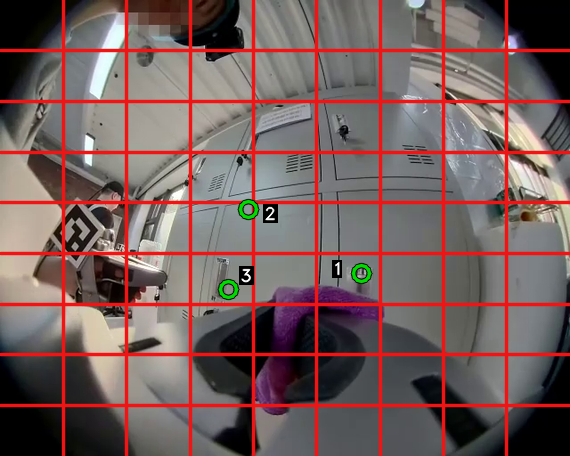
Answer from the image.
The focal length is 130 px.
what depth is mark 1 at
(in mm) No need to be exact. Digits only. 195
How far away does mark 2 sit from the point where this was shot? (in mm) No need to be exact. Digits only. 324
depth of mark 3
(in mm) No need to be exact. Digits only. 275
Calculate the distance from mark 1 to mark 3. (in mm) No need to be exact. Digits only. 269
